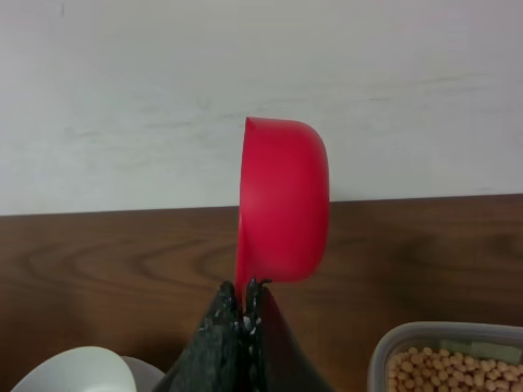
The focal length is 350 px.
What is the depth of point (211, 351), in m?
0.067
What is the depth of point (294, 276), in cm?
10.1
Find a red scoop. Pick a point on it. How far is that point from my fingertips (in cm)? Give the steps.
Where the fingertips would meet: pixel (234, 323), depth ≈ 9.5 cm
Red scoop: pixel (283, 208), depth ≈ 9.4 cm
Ahead = object depth − fingertip depth = 9.4 − 9.5 = -0.1 cm
Right of the fingertips ≈ 1.3 cm
Down from the fingertips ≈ -3.1 cm
Total distance = √(ahead² + right² + down²) = √((-0.1)² + 1.3² + (-3.1)²) = 3.4 cm
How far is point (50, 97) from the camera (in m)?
0.468
